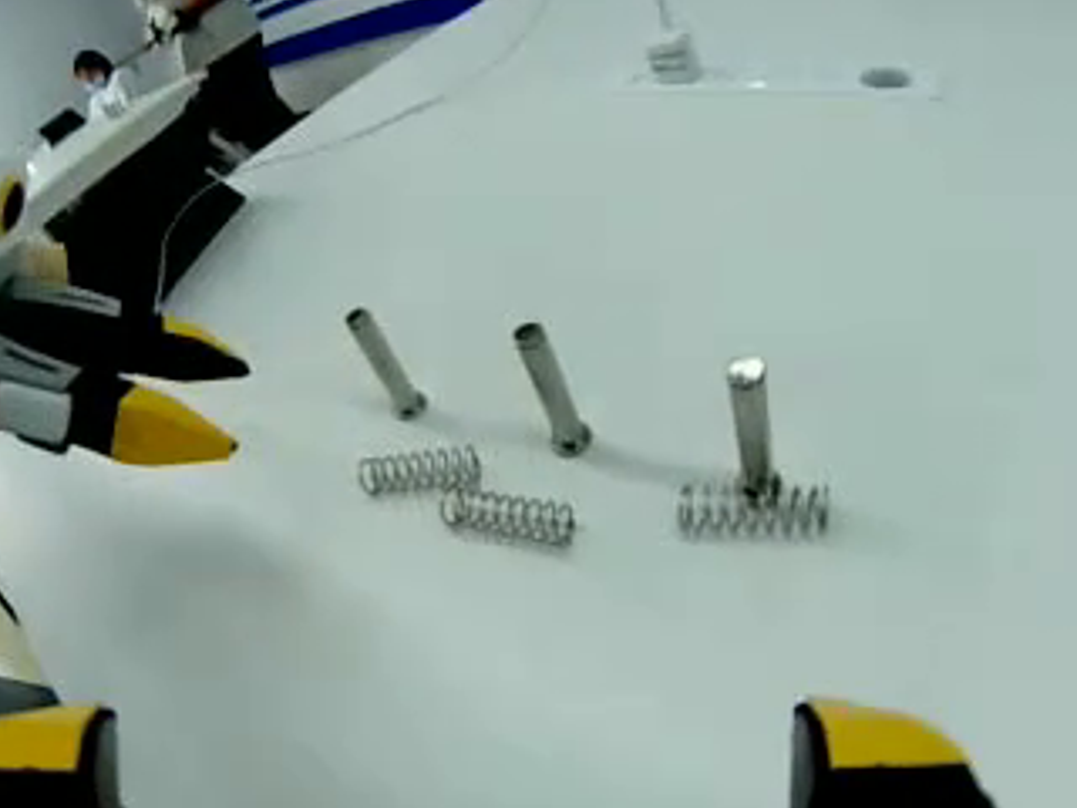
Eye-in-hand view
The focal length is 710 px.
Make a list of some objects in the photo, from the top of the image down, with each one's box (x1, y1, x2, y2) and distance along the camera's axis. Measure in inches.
- silver metal tube: [515, 323, 592, 458], 10.7 in
- silver metal tube: [727, 357, 781, 498], 7.8 in
- metal spring: [357, 444, 481, 495], 11.9 in
- metal spring: [676, 481, 831, 539], 9.1 in
- metal spring: [441, 488, 576, 549], 10.6 in

